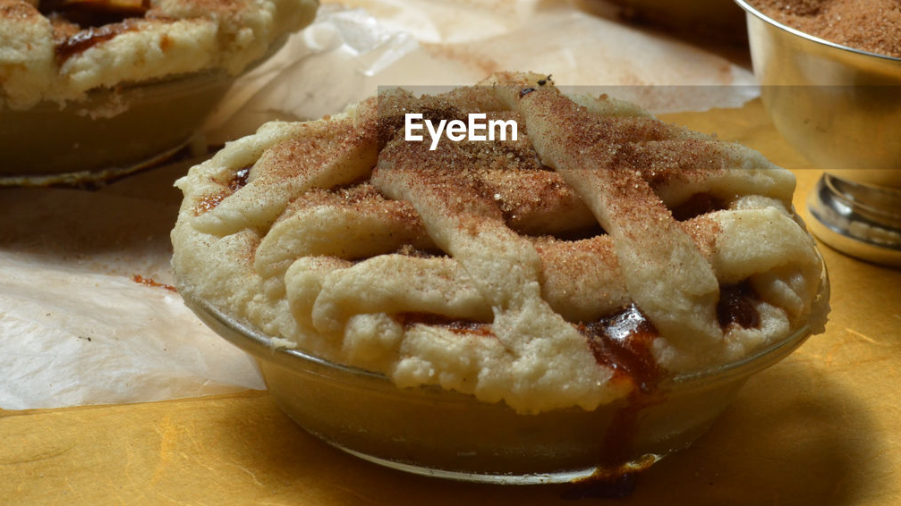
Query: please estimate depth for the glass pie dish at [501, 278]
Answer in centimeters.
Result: Estimated at 32.5 centimeters.
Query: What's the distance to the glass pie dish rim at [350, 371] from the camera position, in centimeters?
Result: Maybe 32.1 centimeters.
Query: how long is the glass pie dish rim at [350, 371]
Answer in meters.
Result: Around 0.112 meters long.
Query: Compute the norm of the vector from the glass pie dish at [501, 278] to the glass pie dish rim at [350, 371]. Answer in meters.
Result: Straight line: 0.032 meters.
